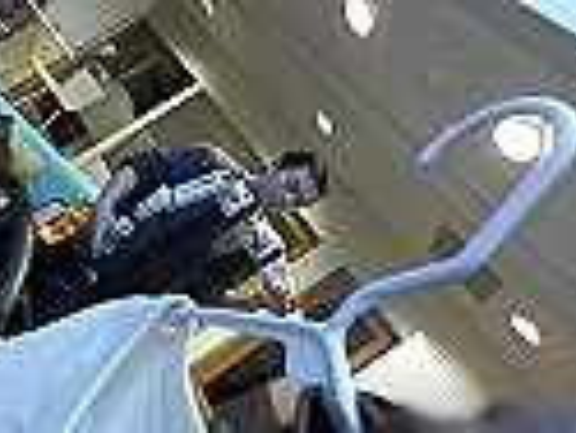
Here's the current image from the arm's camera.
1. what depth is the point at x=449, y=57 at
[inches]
Roughly 96.3 inches from the viewpoint.
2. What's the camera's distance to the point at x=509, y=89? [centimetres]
Approximately 226.8 centimetres.
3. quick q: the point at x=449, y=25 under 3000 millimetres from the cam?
Yes.
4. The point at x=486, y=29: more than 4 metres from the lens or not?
No.
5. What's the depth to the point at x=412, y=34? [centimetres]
About 256.2 centimetres.
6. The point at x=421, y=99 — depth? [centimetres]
Its depth is about 278.5 centimetres.
